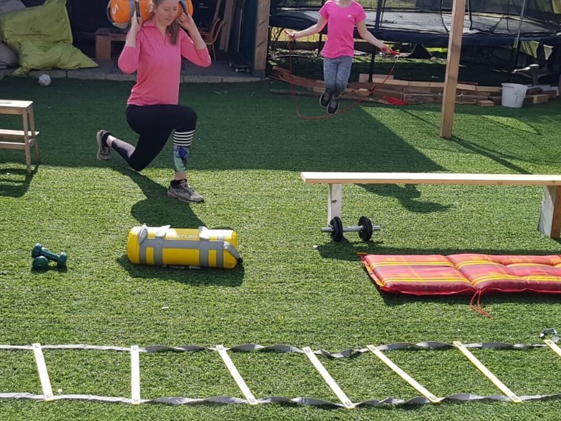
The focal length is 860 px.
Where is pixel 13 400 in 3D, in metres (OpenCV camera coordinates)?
(-1.11, 0.79, 3.48)

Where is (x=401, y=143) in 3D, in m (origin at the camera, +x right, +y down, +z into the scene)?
(1.23, -0.69, 8.95)

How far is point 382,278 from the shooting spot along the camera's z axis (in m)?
5.01

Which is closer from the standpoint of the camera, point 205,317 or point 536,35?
point 205,317

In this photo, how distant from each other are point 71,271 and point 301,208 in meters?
2.09

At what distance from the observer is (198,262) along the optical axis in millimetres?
5081

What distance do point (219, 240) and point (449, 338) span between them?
1.44m

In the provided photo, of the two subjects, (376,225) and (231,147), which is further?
(231,147)

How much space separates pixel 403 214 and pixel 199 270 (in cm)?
199

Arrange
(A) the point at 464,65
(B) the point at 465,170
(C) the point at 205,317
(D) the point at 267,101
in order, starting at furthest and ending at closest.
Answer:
(A) the point at 464,65
(D) the point at 267,101
(B) the point at 465,170
(C) the point at 205,317

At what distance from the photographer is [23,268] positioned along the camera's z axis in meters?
4.92

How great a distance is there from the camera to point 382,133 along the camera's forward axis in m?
9.41

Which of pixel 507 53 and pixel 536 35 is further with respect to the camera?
pixel 507 53

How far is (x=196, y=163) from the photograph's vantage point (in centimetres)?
769

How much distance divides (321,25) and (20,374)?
5.75 meters

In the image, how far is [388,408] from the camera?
3697 millimetres

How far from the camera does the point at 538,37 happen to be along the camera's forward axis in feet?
40.9

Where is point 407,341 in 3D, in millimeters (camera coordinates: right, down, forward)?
(627, 654, 4363)

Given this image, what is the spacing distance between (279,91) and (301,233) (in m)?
6.05

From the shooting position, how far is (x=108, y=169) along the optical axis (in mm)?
7290

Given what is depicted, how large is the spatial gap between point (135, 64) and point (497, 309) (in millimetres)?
3003

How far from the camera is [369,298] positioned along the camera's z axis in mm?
4876

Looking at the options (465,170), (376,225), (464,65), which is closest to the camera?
(376,225)
